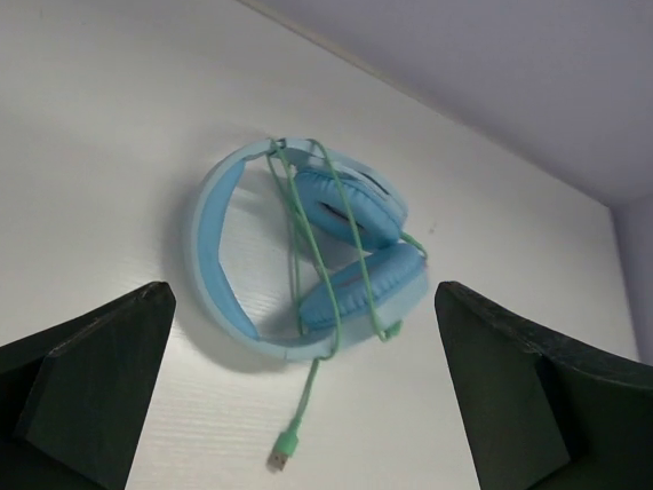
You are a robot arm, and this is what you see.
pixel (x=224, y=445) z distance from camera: 0.343 m.
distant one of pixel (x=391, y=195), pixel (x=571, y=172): Pixel (x=571, y=172).
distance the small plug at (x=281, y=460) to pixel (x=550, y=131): 0.591 m.
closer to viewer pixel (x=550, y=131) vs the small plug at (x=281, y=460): The small plug at (x=281, y=460).
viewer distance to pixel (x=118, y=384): 0.112 m.
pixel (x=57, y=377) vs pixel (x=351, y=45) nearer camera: Pixel (x=57, y=377).
